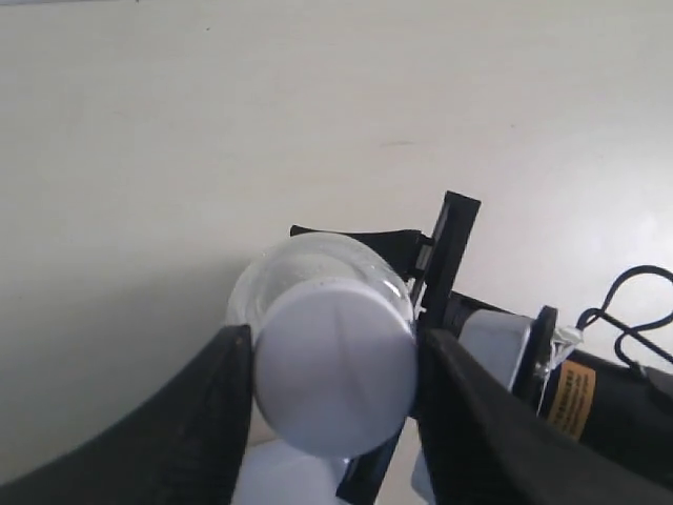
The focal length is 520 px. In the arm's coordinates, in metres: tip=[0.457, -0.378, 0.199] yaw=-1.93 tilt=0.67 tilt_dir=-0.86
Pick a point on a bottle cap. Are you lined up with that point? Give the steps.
Bottle cap: pixel (334, 368)
Going straight down, the gripper lands at: (209, 353)
Error right in the picture ≈ -0.009 m (measured parallel to the ground, though from here the point appears right of the landing spot)
Error up in the picture ≈ 0.001 m
Picture right, in the arm's axes = (cos(yaw), sin(yaw)) = (cos(-1.93), sin(-1.93)) = (-0.352, -0.936)
Picture up, in the arm's axes = (-sin(yaw), cos(yaw)) = (0.936, -0.352)
Move = error right × picture right + error up × picture up = -0.009 × (-0.352, -0.936) + 0.001 × (0.936, -0.352) = (0.004, 0.008) m
Target = tip + move = (0.457, -0.378) + (0.004, 0.008) = (0.461, -0.370) m
Length of the move = √(0.004² + 0.008²) = 0.009 m
Lined up (within 0.02 m)? 0.009 < 0.02, so yes
